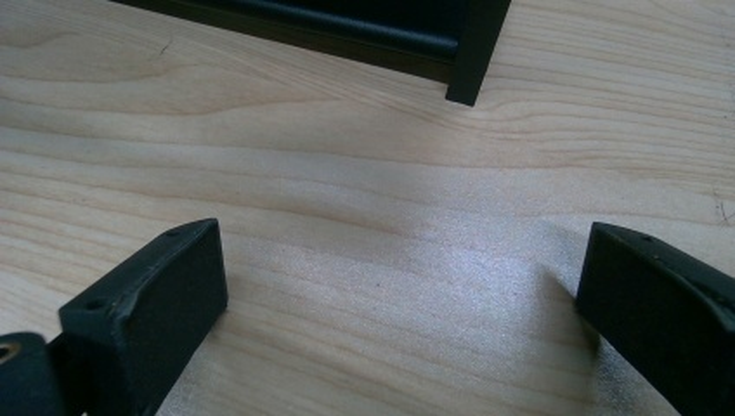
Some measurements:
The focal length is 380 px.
is the wooden table at [347, 174] closer than 8.7 cm to the camera
Write 1 for yes and 0 for no.
0
Of the spot at [526, 155] and the spot at [657, 345], is the latter farther from the camera? Write 1 for yes and 0 for no.
0
The spot at [706, 63] closer than 30 cm to the lens? Write 1 for yes and 0 for no.
1
